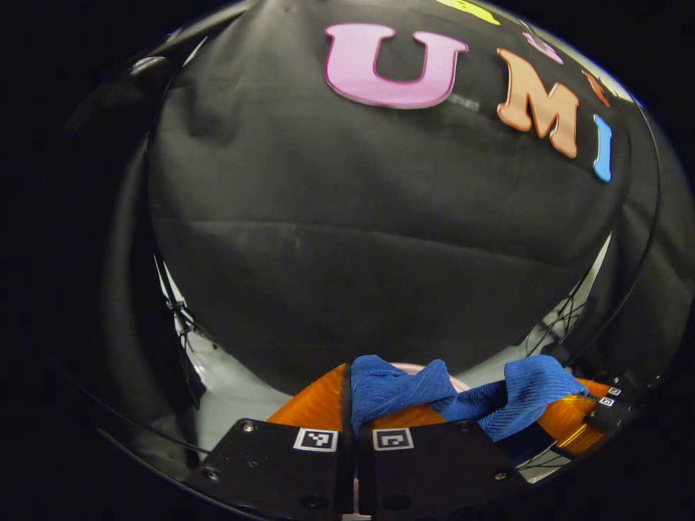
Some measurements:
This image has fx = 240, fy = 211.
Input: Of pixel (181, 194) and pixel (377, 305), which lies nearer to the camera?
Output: The closer one is pixel (181, 194).
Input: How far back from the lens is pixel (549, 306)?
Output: Around 21.6 inches.
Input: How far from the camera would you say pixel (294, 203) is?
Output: About 15.9 inches.
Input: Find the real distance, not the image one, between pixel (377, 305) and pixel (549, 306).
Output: Straight line: 24.6 inches.
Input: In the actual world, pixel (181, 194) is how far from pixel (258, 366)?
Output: Around 21.1 inches, point to point.
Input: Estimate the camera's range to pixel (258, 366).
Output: Around 22.0 inches.
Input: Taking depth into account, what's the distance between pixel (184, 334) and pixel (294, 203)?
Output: My estimate is 19.7 inches.
